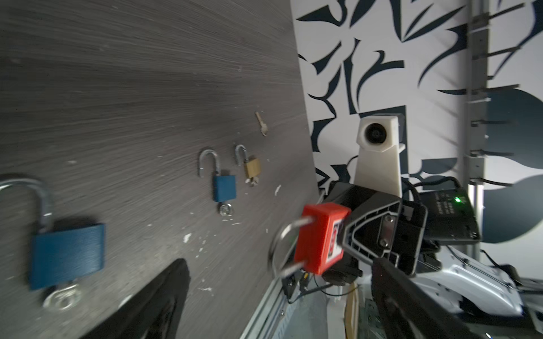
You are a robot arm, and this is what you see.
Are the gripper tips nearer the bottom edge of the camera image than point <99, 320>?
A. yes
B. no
B. no
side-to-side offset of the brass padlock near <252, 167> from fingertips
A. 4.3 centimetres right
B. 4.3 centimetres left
B. 4.3 centimetres left
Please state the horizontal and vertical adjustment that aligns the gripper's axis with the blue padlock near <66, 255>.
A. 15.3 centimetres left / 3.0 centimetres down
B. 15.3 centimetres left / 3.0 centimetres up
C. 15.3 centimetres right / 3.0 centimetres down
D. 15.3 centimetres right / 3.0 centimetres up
A. 15.3 centimetres left / 3.0 centimetres down
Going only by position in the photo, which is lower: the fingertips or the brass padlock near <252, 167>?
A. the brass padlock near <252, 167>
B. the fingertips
B. the fingertips
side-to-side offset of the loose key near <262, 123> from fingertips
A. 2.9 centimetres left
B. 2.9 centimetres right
A. 2.9 centimetres left
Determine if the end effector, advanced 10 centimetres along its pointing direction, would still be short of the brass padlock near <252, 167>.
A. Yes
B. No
A. Yes
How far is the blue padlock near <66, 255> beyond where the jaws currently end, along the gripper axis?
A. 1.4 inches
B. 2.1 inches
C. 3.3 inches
A. 1.4 inches
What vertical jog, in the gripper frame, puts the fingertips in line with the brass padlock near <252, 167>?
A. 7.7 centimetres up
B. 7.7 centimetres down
B. 7.7 centimetres down
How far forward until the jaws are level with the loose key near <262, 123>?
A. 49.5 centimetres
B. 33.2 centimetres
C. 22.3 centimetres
B. 33.2 centimetres
